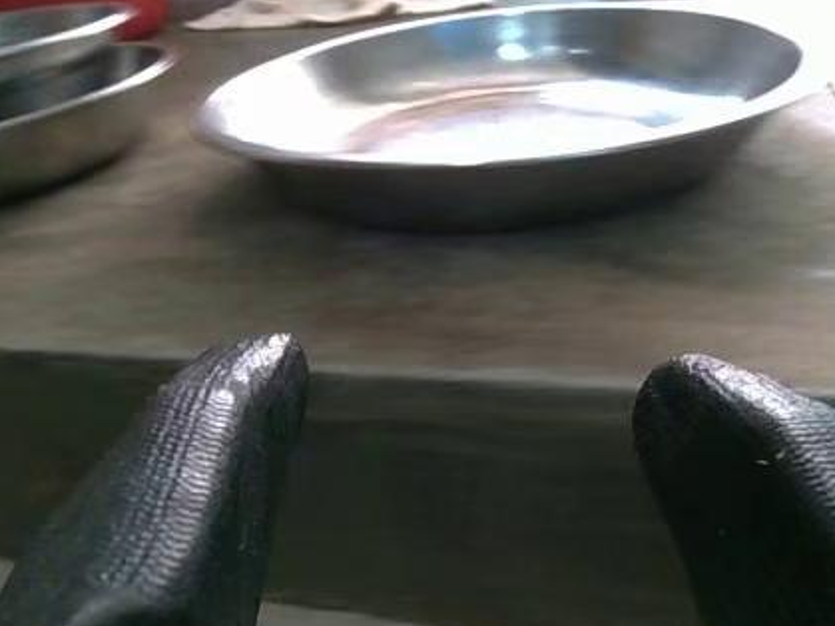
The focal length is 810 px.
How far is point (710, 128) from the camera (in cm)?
17.5
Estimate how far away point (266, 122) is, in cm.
25.9
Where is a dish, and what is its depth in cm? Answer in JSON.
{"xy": [503, 102], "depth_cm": 30.7}
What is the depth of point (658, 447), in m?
0.098
